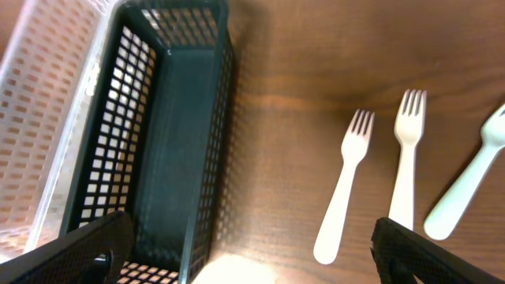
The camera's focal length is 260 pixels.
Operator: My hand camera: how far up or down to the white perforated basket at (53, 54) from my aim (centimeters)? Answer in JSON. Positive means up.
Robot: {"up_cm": 3.7}
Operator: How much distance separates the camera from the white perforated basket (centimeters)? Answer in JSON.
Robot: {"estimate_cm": 32.8}
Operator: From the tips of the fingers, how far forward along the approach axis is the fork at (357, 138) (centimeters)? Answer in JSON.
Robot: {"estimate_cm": 17.8}
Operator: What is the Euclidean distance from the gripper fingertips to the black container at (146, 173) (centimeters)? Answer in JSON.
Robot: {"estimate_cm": 25.3}
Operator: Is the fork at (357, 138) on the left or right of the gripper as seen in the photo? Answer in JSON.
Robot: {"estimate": "right"}
